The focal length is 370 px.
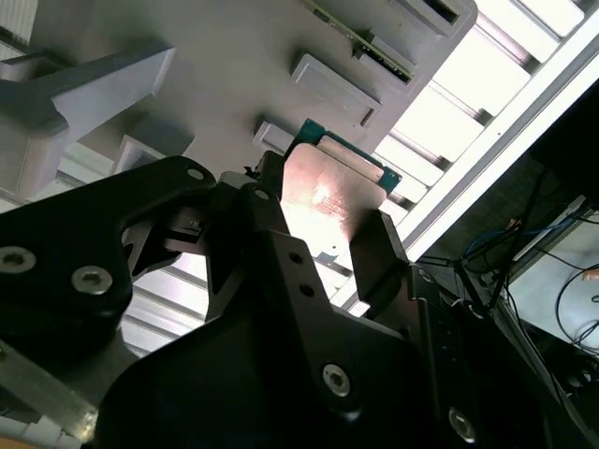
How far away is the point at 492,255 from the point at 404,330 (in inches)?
52.37

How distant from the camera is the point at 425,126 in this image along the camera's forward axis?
25.2 centimetres

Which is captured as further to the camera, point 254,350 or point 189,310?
point 189,310

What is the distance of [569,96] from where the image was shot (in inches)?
9.41

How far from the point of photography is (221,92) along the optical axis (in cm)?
23.6

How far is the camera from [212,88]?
235 millimetres

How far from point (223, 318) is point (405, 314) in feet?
0.172

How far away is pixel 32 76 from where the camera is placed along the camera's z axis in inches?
8.34

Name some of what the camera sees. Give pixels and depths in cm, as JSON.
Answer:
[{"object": "cpu", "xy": [329, 186], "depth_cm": 14.2}]

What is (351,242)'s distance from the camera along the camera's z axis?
156mm

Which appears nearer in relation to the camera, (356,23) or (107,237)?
(107,237)

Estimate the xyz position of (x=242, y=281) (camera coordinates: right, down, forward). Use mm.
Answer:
(-13, 14, 91)

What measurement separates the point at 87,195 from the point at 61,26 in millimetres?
200

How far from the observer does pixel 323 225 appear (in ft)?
0.496

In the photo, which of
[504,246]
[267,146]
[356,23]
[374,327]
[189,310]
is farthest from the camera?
[504,246]

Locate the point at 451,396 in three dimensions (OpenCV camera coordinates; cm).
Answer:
(3.0, 3.3, 7.1)

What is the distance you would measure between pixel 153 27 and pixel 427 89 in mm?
173

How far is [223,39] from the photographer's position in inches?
8.66
